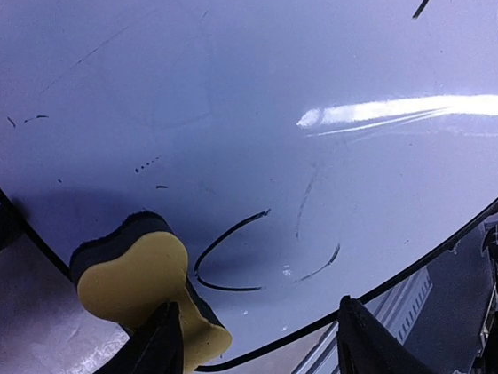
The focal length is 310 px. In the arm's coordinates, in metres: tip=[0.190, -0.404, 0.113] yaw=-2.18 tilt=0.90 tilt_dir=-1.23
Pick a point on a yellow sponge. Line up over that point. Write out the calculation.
Yellow sponge: pixel (140, 281)
Where the gripper would land: (199, 296)
Gap right in the image ≈ -0.036 m
Gap up in the image ≈ 0.013 m
Image right, in the arm's axes = (cos(yaw), sin(yaw)) = (cos(-2.18), sin(-2.18)) = (-0.572, -0.820)
Image up, in the arm's axes = (-sin(yaw), cos(yaw)) = (0.820, -0.572)
Move = gap right × image right + gap up × image up = -0.036 × (-0.572, -0.820) + 0.013 × (0.820, -0.572) = (0.031, 0.022) m
Target = tip + move = (0.190, -0.404) + (0.031, 0.022) = (0.221, -0.382) m
Length of the move = √(0.031² + 0.022²) = 0.038 m
Already lined up (within 0.02 m)? 0.038 ≥ 0.02, so no
